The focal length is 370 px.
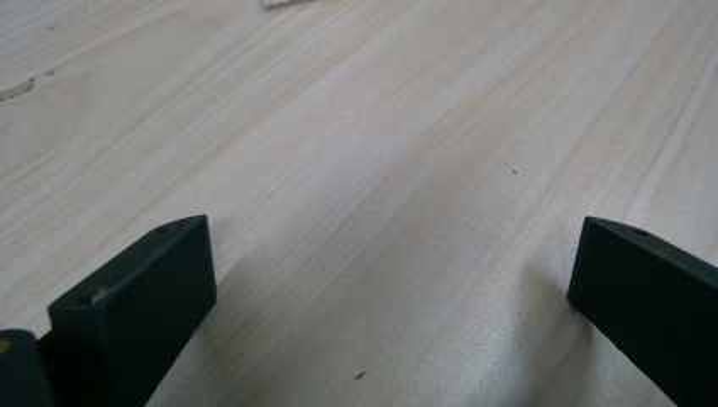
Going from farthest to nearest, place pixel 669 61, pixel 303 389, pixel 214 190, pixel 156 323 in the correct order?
1. pixel 669 61
2. pixel 214 190
3. pixel 303 389
4. pixel 156 323

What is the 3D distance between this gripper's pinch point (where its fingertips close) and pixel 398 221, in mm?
6

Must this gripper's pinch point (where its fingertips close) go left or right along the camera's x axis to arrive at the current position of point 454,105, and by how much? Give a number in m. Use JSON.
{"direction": "right", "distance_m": 0.024}

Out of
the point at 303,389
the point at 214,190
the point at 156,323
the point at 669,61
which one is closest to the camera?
the point at 156,323

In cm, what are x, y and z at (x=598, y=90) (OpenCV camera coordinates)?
(8.6, -4.1, 13.2)

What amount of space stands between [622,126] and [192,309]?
0.142m

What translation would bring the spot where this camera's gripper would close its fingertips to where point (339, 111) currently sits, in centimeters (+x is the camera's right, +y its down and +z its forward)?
(-1.6, -3.9, 1.4)

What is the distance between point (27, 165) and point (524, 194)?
157 mm

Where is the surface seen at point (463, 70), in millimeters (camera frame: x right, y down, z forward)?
(39, -49, 136)

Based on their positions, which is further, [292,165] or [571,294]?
[292,165]

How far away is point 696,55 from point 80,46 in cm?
23.6

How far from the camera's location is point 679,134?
0.403 ft

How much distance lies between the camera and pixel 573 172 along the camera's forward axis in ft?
0.382

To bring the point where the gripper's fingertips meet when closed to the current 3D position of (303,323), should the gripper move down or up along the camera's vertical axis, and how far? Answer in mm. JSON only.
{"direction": "down", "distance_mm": 24}

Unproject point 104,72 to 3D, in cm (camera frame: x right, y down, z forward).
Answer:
(-9.4, -4.9, 13.5)

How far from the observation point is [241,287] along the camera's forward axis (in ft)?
0.329

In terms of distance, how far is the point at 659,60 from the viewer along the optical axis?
0.139 metres

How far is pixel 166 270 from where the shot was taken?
2.64 inches

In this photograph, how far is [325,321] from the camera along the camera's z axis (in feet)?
0.316

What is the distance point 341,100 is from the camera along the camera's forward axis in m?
0.129

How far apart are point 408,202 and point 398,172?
0.036ft

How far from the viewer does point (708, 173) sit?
0.116 m

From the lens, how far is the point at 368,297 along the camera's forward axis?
3.90 inches

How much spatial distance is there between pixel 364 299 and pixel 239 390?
38 mm

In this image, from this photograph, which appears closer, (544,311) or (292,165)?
(544,311)

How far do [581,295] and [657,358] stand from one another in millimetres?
22

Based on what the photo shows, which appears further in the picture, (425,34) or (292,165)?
(425,34)
